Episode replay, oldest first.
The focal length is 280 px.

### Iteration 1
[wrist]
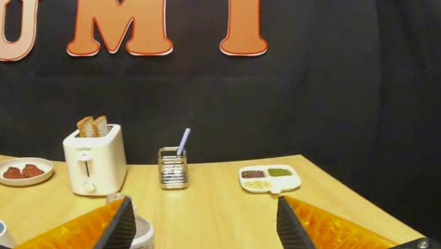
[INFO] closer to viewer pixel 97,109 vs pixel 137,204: Pixel 137,204

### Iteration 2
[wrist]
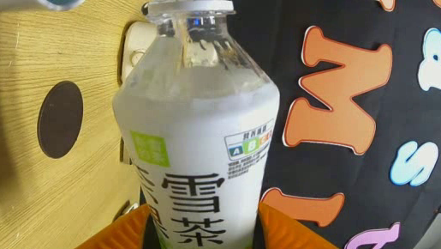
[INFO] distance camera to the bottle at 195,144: 3 inches

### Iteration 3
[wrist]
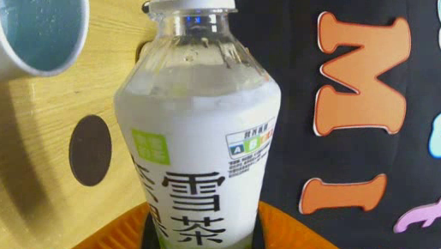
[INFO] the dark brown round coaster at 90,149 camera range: 14 inches

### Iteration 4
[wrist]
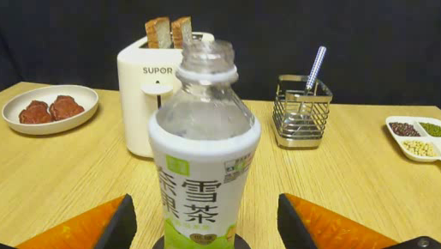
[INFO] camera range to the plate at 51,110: 19 inches
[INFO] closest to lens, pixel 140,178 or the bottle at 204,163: The bottle at 204,163
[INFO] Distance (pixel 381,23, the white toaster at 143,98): 21 inches
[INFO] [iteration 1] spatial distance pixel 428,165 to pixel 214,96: 31 inches
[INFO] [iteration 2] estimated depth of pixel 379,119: 31 inches
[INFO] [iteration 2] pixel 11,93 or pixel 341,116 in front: Pixel 11,93
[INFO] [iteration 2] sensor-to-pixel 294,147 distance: 31 inches
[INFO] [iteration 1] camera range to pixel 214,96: 35 inches
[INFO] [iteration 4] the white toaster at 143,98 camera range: 14 inches
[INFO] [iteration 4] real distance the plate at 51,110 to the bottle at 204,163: 20 inches
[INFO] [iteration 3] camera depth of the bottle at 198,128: 3 inches
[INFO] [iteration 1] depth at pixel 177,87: 34 inches
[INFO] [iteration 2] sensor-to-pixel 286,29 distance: 28 inches
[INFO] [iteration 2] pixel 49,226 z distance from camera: 12 inches
